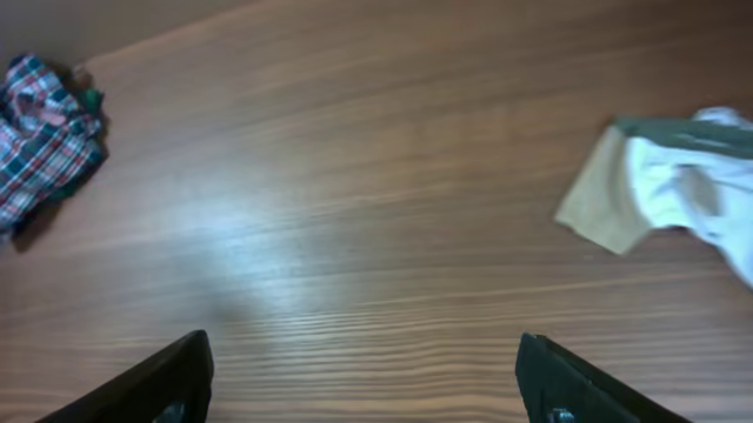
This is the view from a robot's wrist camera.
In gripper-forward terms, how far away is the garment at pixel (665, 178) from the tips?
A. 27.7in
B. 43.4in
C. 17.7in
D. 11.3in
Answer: D.
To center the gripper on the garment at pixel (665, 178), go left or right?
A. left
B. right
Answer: B.
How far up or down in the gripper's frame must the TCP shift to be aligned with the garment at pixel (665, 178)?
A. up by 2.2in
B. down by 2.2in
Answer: B.
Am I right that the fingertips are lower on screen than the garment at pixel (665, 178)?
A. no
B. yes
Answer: B.
